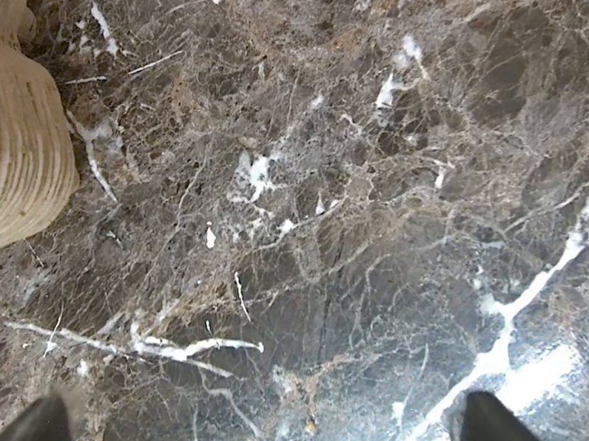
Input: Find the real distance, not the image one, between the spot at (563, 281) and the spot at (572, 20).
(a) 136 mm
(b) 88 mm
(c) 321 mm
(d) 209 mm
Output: (a)
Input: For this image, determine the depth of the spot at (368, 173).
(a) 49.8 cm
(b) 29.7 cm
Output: (b)
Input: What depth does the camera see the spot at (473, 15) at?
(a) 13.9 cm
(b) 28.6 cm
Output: (b)
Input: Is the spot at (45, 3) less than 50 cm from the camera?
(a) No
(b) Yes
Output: (b)
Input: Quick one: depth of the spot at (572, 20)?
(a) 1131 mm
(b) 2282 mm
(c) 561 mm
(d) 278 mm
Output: (d)
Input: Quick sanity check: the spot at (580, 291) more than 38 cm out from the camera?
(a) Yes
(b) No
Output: (b)
